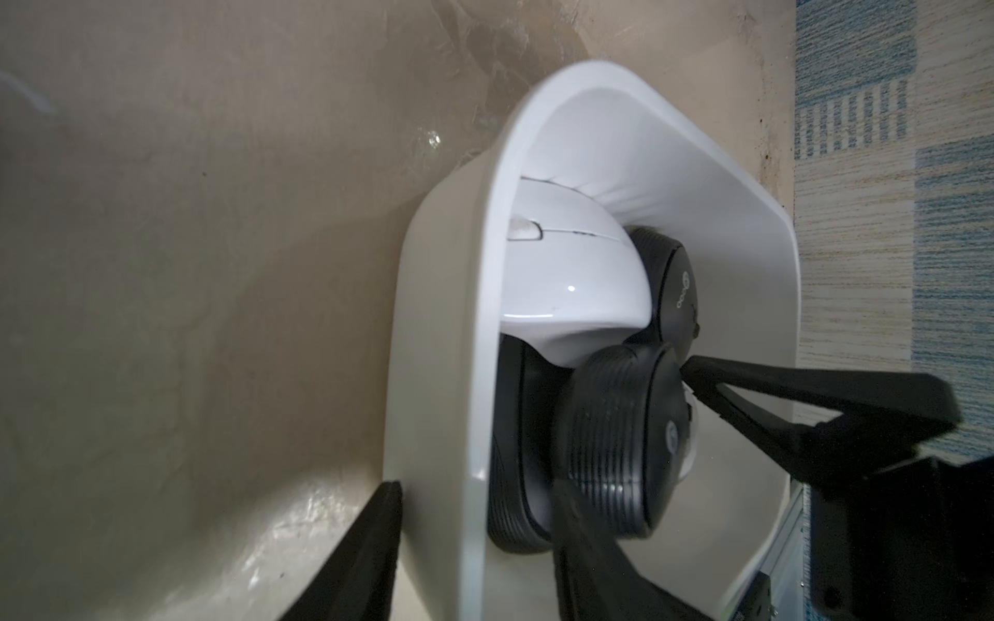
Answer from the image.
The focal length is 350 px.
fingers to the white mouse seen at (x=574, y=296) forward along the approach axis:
4.7 cm
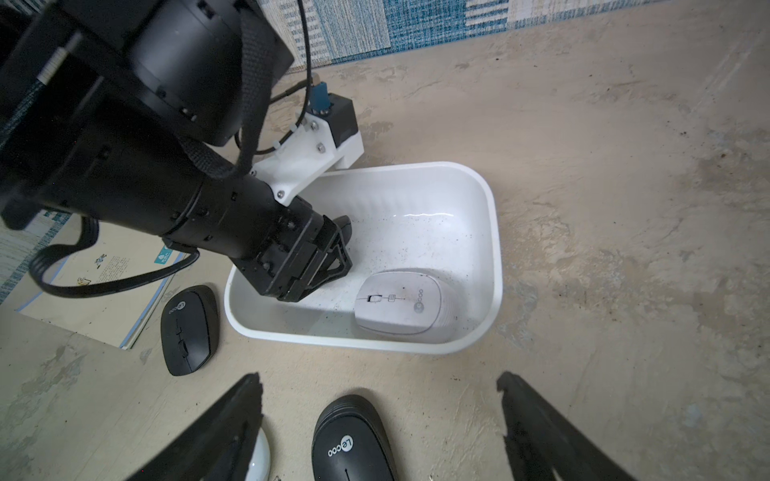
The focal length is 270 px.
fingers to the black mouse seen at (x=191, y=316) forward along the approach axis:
17.2 cm
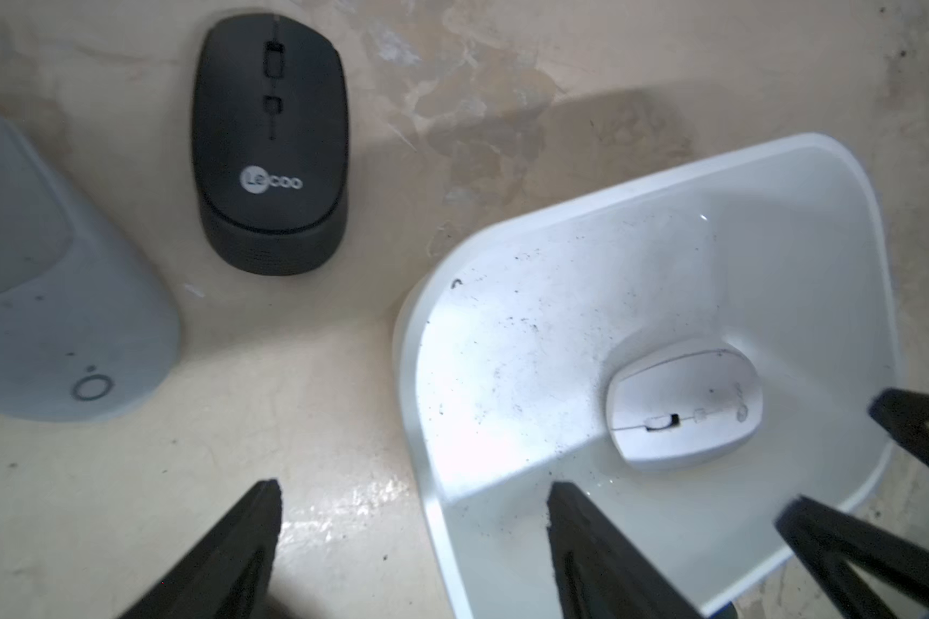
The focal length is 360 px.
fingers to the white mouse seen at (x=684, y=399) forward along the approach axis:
8.6 cm
